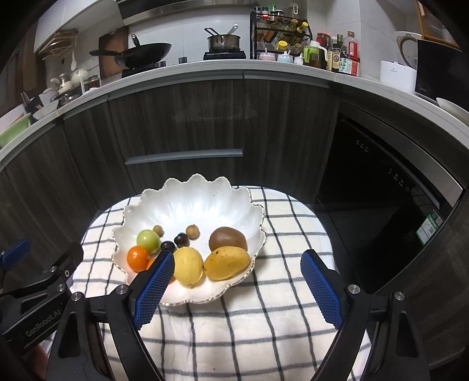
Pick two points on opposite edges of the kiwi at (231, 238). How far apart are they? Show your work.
Real span ≈ 6.2 cm
Endpoints: (209, 239), (245, 238)
Span in the image = √((245 − 209)² + (239 − 238)²) = 36 px
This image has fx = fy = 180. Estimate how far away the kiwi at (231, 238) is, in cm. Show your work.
Distance = focal length × real span / span in the image = 180 × 6.2 / 36 = 31.0 cm
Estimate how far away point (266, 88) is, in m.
0.593
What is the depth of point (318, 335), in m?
0.206
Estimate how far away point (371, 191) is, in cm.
48.1
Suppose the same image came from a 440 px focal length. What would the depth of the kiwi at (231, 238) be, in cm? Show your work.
Distance = focal length × real span / span in the image = 440 × 6.2 / 36 = 75.8 cm
